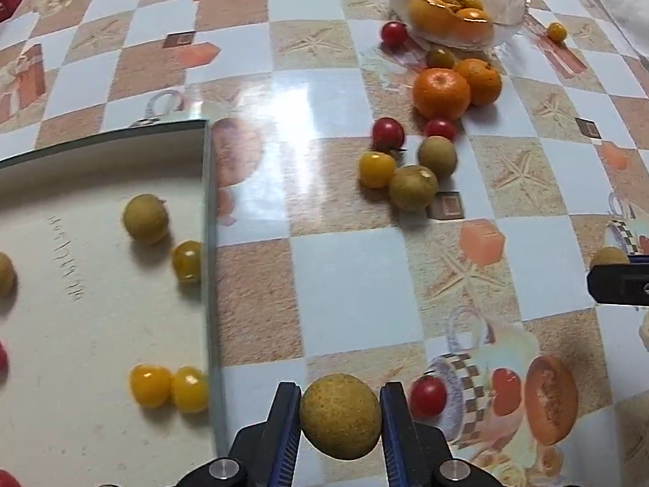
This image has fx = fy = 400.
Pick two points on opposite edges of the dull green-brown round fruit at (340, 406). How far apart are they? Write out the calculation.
Real size ≈ 2.6 cm
Edge pixels: (340, 374), (340, 459)
Size in the image = 459 - 374 = 85 px
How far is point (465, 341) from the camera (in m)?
0.21
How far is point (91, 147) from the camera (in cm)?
18.9
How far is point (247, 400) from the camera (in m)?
0.19
